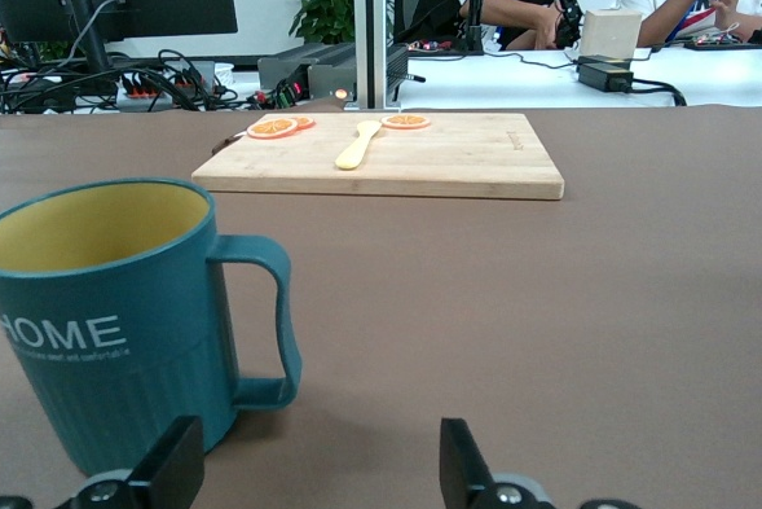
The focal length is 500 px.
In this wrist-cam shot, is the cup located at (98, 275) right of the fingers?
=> nope
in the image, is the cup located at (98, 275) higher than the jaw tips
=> yep
